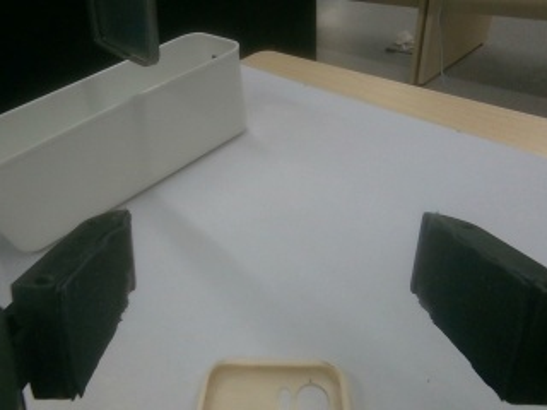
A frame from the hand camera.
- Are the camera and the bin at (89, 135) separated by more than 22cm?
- yes
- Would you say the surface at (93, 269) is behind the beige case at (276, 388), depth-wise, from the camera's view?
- no
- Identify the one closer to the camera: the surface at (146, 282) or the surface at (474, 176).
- the surface at (146, 282)
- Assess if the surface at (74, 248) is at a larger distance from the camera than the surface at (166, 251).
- no
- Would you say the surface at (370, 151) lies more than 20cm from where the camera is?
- yes
